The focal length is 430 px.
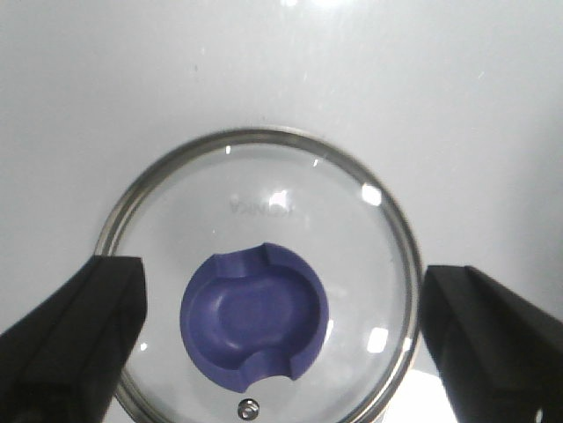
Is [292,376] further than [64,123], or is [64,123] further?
[64,123]

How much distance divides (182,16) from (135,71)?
0.129 ft

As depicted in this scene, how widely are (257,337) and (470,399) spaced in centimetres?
12.1

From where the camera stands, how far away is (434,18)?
0.766ft

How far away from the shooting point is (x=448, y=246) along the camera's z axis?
9.08 inches

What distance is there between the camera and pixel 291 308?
0.189m

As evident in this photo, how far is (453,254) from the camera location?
0.231m

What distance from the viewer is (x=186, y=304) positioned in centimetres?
18.0

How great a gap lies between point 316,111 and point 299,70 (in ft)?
0.077

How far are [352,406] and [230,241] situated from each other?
107 millimetres

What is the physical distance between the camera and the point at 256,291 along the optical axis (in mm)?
189

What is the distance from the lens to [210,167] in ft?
0.760

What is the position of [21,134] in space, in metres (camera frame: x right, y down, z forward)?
(-0.139, -0.031, 0.232)

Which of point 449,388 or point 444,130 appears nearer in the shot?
point 449,388

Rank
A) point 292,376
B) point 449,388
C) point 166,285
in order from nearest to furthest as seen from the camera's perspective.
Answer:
point 449,388 < point 292,376 < point 166,285

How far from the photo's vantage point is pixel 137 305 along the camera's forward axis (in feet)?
0.322

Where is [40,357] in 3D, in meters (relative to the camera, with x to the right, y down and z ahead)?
(-0.040, 0.027, 0.072)

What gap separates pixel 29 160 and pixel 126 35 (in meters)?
0.084

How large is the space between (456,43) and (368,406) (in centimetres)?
19.7

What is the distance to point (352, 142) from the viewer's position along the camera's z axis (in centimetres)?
23.3

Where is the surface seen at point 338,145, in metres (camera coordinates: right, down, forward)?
(0.030, -0.025, 0.233)

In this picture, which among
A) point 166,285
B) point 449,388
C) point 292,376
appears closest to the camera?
point 449,388
